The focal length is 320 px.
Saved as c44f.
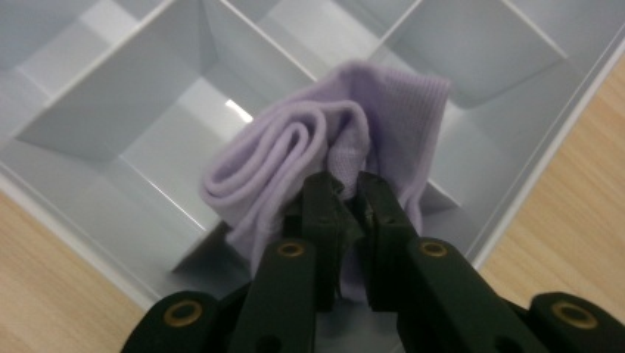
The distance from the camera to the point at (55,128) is 4 in.
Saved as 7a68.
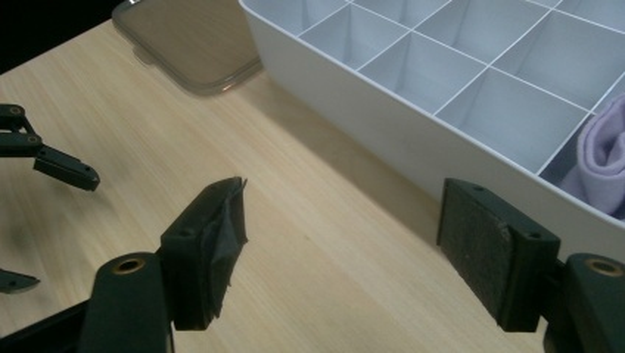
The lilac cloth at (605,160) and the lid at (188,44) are 14 in apart.
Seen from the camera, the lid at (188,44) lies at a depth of 14 in.
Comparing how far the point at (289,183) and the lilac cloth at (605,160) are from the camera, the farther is the point at (289,183).
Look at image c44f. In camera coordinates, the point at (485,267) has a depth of 7 in.
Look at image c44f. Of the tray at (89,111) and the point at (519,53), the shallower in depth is the tray at (89,111).
